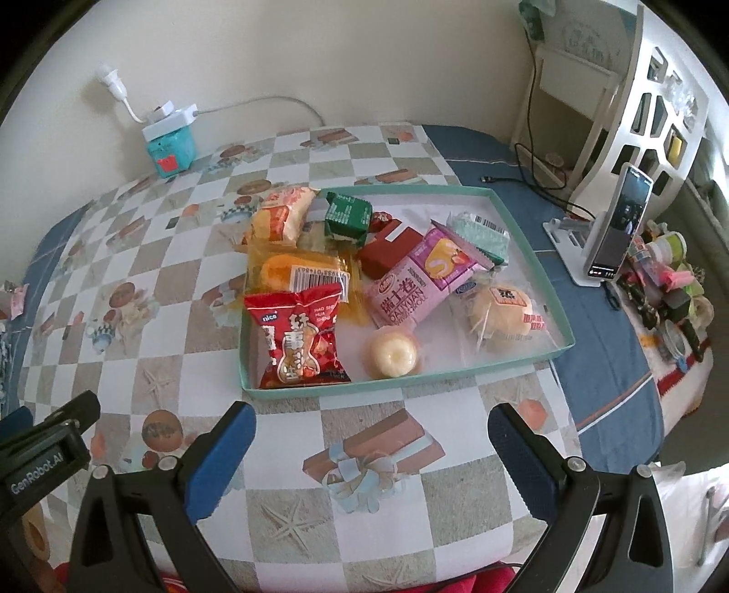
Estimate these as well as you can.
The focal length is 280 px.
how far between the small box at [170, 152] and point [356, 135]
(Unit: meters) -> Close to 0.357 m.
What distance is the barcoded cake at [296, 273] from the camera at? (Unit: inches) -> It's roughly 8.2 in from the lens.
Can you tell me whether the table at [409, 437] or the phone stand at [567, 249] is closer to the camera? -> Should be the table.
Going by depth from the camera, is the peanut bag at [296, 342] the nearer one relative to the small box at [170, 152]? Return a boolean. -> true
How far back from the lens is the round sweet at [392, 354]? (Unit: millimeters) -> Around 190 mm.
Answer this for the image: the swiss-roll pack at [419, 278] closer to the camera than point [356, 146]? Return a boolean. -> true
